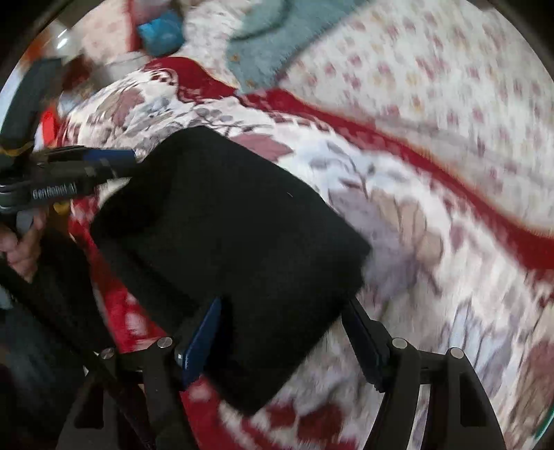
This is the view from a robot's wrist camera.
**Question:** How much depth separates the spot at pixel (229, 297) from the blanket at (433, 242), in mm?
**Answer:** Just about 44 mm.

**Question:** Which of the two, the spot at pixel (369, 237) or the spot at pixel (190, 398), is further from the camera?
**Answer:** The spot at pixel (369, 237) is further.

**Question:** Give me the depth of the spot at pixel (410, 264). In mm, please.
**Answer:** The camera is 156 mm from the spot at pixel (410, 264).

**Question:** Which is at a greater distance from the camera, the spot at pixel (426, 332) or the spot at pixel (373, 330)?
**Answer:** My answer is the spot at pixel (426, 332).

**Question:** Please tell me the depth of the spot at pixel (120, 350) as seen from the camera. In mm, please.
**Answer:** It's roughly 143 mm from the lens.

